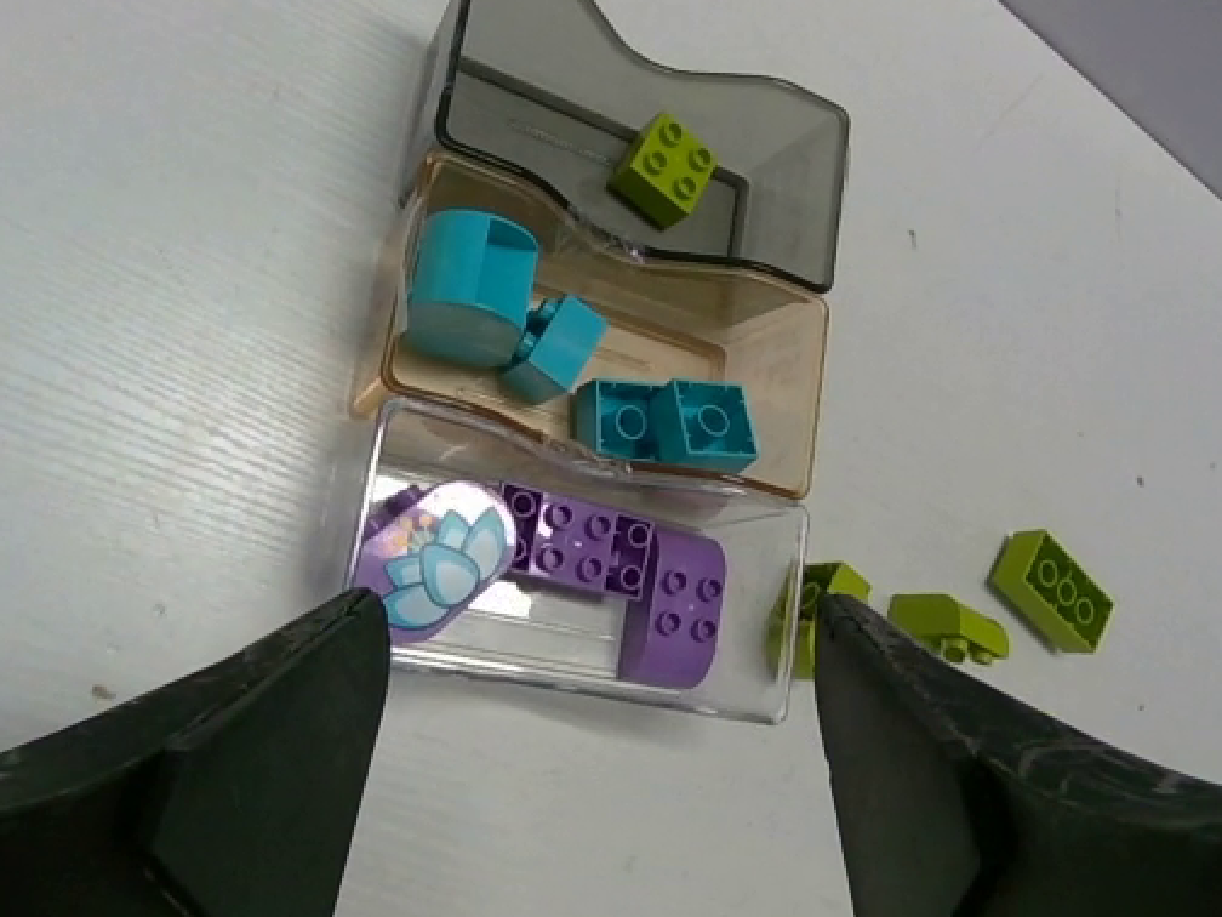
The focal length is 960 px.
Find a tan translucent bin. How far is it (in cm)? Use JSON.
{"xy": [694, 321], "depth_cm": 39.7}
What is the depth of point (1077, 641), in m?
0.48
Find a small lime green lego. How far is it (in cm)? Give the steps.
Location: (1034, 576)
Opposite edges: (1004, 546), (1102, 640)
Size in pixels = √((1102 - 1004)² + (640 - 546)²) = 136 px
Physical size ≈ 7.1 cm
Depth = focal length × physical size / size in pixels = 960 × 7.1 / 136 = 50.1 cm
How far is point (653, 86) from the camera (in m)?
0.38
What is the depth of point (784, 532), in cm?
42.4
